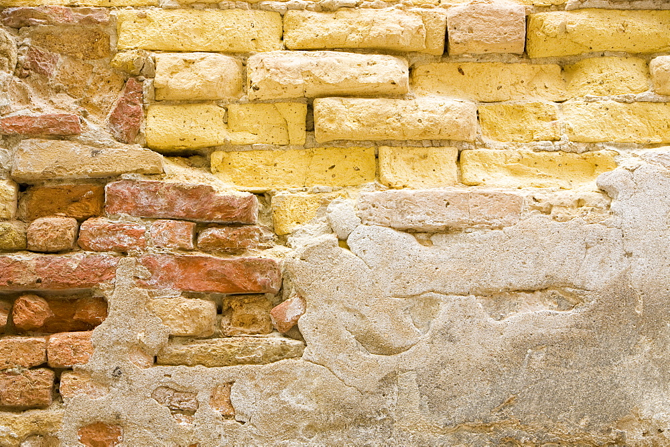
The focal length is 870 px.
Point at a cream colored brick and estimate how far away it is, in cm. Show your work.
Pixel: (295, 167)
Edge pixels: (212, 170), (375, 166)
Apparent size = √((375 - 212)² + (170 - 166)²) = 163 px
True size ≈ 25.9 cm
Depth = focal length × true size / apparent size = 870 × 25.9 / 163 = 138.2 cm
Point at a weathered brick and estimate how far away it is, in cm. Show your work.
Pixel: (439, 209)
Edge pixels: (358, 209), (520, 209)
Apparent size = 520 - 358 = 162 px
True size ≈ 24.9 cm
Depth = focal length × true size / apparent size = 870 × 24.9 / 162 = 133.7 cm
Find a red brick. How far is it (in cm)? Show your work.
Pixel: (179, 201)
Edge pixels: (106, 195), (256, 209)
Apparent size = √((256 - 106)² + (209 - 195)²) = 151 px
True size ≈ 23.3 cm
Depth = focal length × true size / apparent size = 870 × 23.3 / 151 = 134.2 cm
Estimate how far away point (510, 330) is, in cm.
131.5
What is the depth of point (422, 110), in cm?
136.8
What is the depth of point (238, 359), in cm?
131.7
